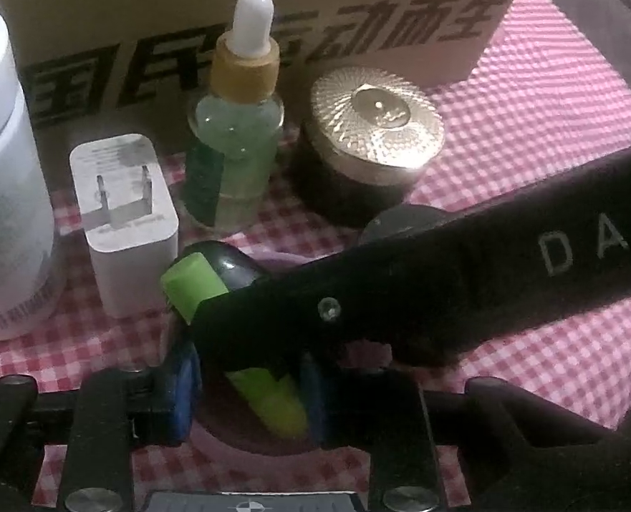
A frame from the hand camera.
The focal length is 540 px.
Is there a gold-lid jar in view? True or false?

true

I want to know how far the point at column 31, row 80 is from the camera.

~0.147m

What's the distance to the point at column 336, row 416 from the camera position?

~0.100m

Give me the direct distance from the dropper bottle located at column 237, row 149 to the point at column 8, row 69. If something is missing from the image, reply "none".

~0.085m

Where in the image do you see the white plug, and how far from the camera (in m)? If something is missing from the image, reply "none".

column 128, row 214, 0.154m

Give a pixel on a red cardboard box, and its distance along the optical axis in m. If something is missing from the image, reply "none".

none

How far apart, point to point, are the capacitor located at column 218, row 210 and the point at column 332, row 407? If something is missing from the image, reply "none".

none

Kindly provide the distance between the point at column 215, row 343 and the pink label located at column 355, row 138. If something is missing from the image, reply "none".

none

